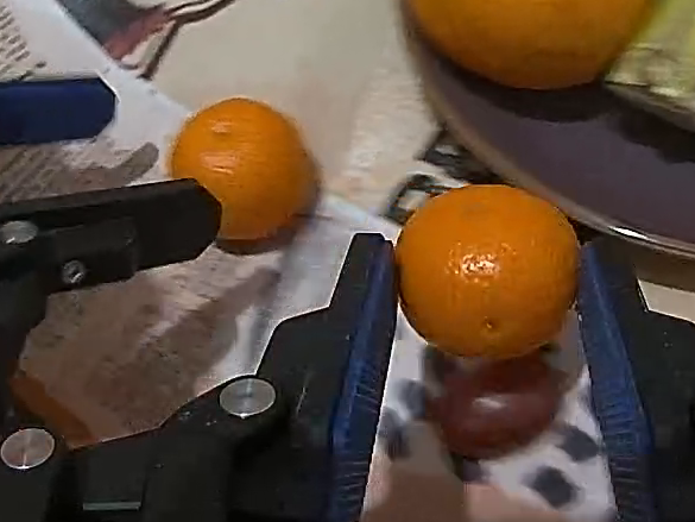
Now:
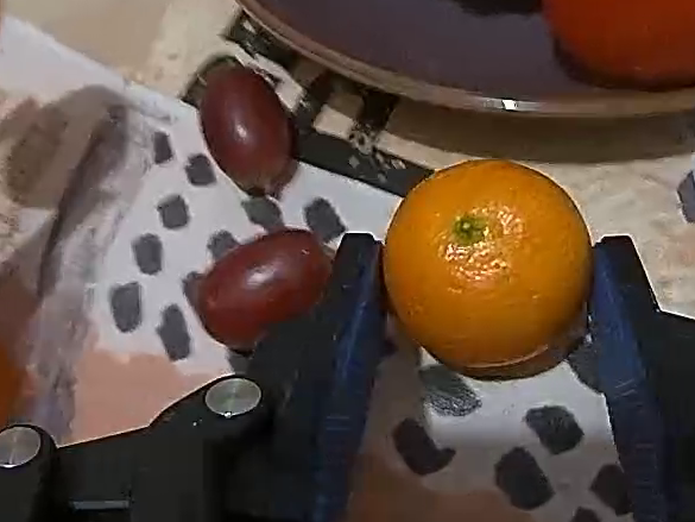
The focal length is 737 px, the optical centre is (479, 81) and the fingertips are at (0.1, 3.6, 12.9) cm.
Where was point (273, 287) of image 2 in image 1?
[515, 414]
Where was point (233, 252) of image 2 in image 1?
[461, 374]
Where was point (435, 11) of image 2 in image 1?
[635, 157]
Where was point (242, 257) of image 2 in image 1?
[474, 380]
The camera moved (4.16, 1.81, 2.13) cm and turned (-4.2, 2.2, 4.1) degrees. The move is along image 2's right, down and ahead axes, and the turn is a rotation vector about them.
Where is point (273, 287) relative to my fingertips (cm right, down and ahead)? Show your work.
In image 1: (515, 414)
Lens distortion: noticeable, but triangulation still works here
With the camera's turn undone = (515, 414) rotated by (4.2, -2.2, -4.1) degrees = (507, 348)
Parallax in x = 507 - 273 = 234 px
Pixels from centre = 507 - 479 = 28 px
Depth = (focal length * move right - pixels from centre * move ahead) / parallax = (737 * 4.16 - 28 * 2.13) / 234 = (3065.92 - 59.64) / 234 = 3006.28 / 234 = 12.8 cm
Right of the camera ~ -3.8 cm
Down from the camera ~ 3.8 cm
From the fingertips = (right, down, depth) - fingertips = (-3.8, 3.8, 12.8) - (0.1, 3.6, 12.9) = (-3.9, 0.2, -0.1) cm
Between the fingers? maybe
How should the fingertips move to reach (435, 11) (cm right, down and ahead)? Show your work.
In image 1: (635, 157)
Lens distortion: small
With the camera's turn undone = (635, 157) rotated by (4.2, -2.2, -4.1) degrees = (608, 92)
Parallax in x = 608 - 435 = 173 px
Pixels from centre = 608 - 479 = 129 px
Depth = (focal length * move right - pixels from centre * move ahead) / parallax = (737 * 4.16 - 129 * 2.13) / 173 = (3065.92 - 274.77) / 173 = 2791.15 / 173 = 16.1 cm
Right of the camera = (x - centre x) * depth / focal length = (435 - 479) * 16.1 / 737 = -1.0 cm
Down from the camera = (y - centre y) * depth / focal length = (11 - 81) * 16.1 / 737 = -1.5 cm
From the fingertips = (right, down, depth) - fingertips = (-1.0, -1.5, 16.1) - (0.1, 3.6, 12.9) = (-1.1, -5.1, 3.2) cm
Between the fingers? no
